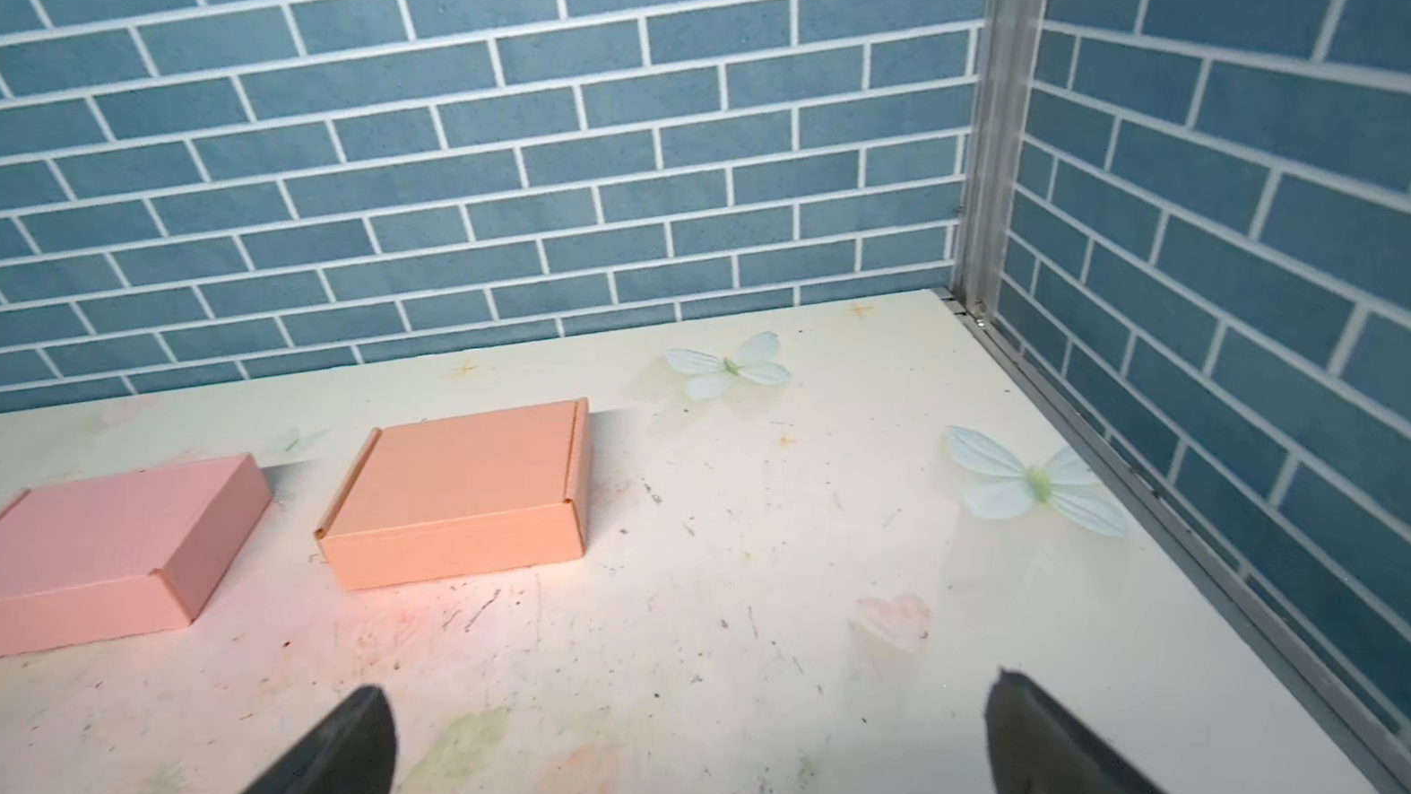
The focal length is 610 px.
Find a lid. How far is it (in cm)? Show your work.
Location: (489, 463)
Endpoints: (353, 483), (569, 452)
Size in the image = √((569 - 353)² + (483 - 452)²) = 218 px
Actual size ≈ 14.1 cm
Distance from the camera = focal length · actual size / size in the image = 610 · 14.1 / 218 = 39.5 cm
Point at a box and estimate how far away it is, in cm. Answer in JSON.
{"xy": [101, 556], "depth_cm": 36.4}
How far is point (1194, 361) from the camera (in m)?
0.380
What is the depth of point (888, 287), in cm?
64.2
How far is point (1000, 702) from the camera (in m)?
0.089
